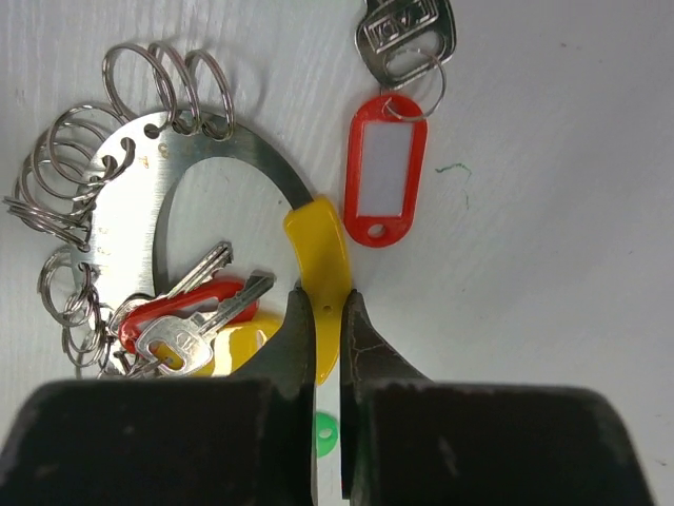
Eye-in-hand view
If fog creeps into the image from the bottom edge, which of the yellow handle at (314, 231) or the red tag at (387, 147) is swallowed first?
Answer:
the yellow handle
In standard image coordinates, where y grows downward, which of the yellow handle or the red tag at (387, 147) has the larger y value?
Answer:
the yellow handle
